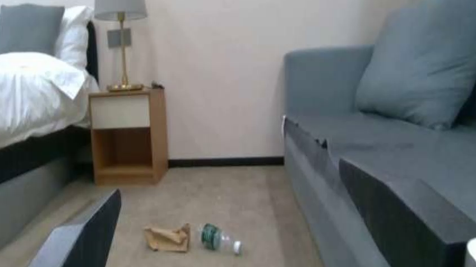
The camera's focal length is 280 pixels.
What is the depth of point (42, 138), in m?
1.342
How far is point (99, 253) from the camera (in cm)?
10.5
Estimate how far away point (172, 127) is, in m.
1.921
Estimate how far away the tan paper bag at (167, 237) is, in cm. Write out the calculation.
True size ~ 17.1 cm
Edges: (145, 237), (189, 237)
Size in pixels = 189 - 145 = 44 px
Distance = focal length * true size / size in pixels = 280 * 17.1 / 44 = 108.8 cm
